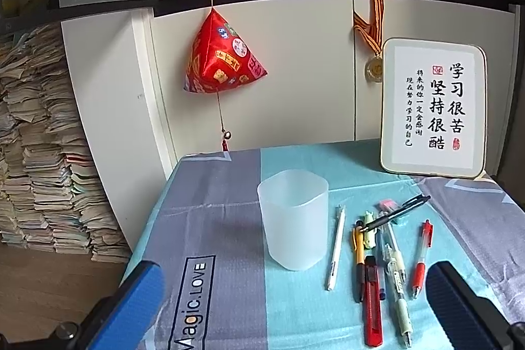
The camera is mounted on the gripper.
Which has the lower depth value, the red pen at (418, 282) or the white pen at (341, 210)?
The red pen, I think.

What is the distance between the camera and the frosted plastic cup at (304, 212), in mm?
I'd say 315 mm.

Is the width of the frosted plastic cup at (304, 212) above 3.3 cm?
yes

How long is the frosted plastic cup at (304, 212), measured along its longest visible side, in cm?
11.7 cm, roughly.

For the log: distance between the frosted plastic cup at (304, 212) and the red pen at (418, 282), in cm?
About 14.9 cm, straight-line.

